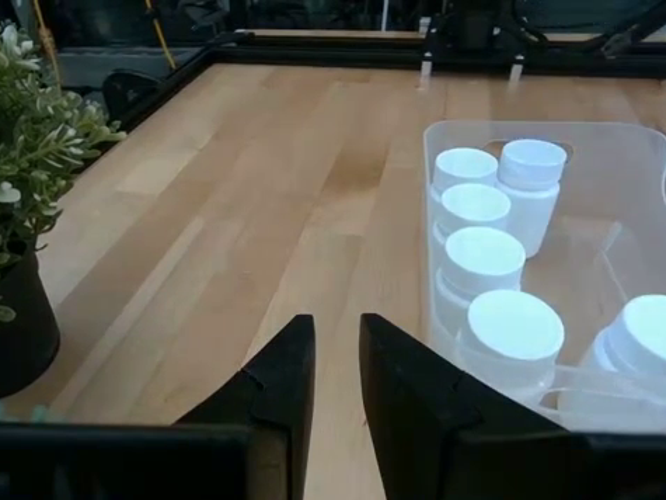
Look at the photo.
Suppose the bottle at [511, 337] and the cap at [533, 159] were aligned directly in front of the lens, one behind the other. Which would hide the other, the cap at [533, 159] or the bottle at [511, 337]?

The bottle

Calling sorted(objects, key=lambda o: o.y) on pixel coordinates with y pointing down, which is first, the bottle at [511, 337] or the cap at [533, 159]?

The cap

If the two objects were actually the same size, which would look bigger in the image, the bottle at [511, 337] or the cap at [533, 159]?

The bottle

